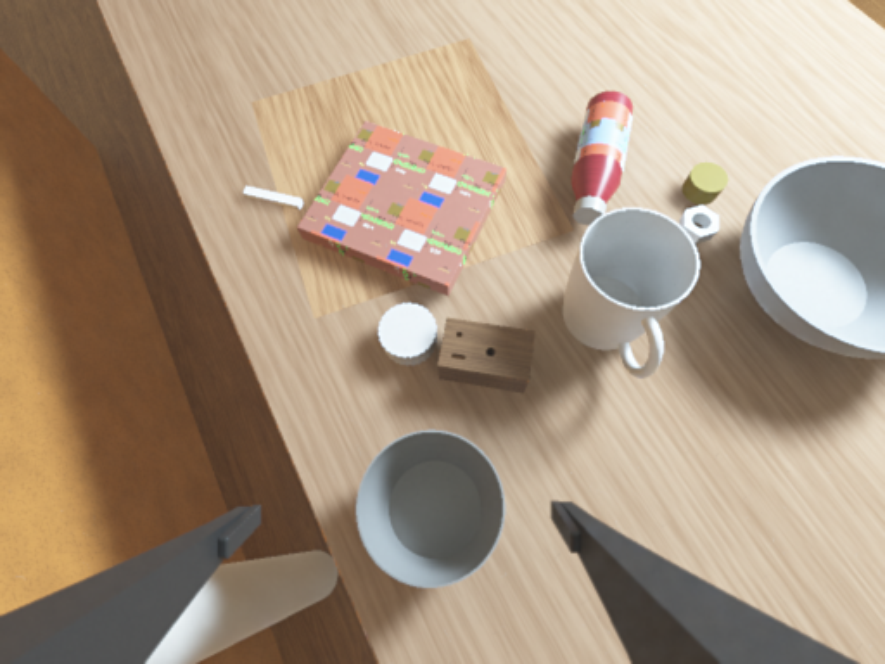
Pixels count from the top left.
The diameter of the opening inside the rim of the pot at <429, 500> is 10.6 centimetres.
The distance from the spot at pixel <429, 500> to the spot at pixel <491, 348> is 14.1 centimetres.
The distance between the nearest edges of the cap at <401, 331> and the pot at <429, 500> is 8.2 centimetres.
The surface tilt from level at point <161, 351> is 89°.
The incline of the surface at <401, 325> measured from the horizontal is 0°.
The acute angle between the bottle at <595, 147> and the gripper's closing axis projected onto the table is 74°.
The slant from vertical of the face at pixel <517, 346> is 90°.
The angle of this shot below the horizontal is 68°.
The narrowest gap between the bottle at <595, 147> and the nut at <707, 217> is 7.1 centimetres.
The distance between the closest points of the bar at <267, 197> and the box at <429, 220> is 2.2 centimetres.
